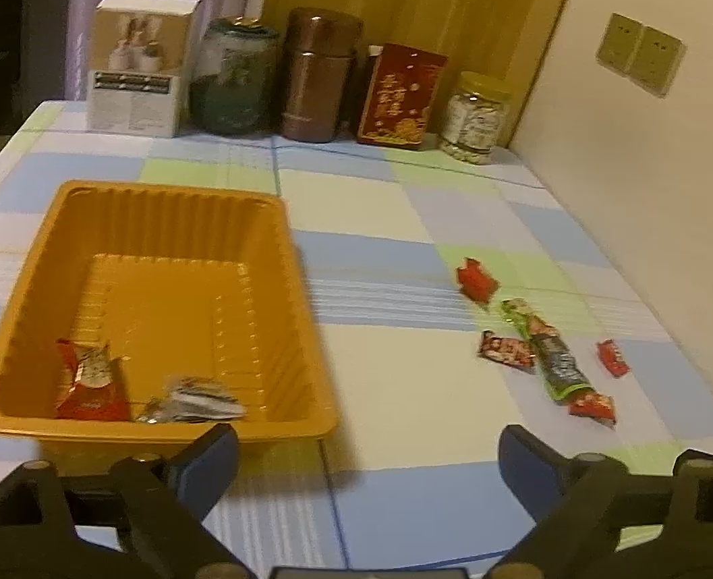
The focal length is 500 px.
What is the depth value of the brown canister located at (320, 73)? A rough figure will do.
682 millimeters.
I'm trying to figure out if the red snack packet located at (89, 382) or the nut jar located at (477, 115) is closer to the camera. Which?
The red snack packet.
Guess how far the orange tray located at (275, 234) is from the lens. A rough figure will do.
429 millimeters.
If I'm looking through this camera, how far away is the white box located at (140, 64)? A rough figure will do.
579 millimeters.
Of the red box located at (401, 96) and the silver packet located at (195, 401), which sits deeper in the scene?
The red box.
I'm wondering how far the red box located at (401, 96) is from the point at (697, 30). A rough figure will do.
457 millimeters.
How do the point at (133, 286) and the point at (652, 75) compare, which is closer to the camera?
The point at (133, 286).
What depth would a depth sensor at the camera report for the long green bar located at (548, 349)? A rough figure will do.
452 millimeters.
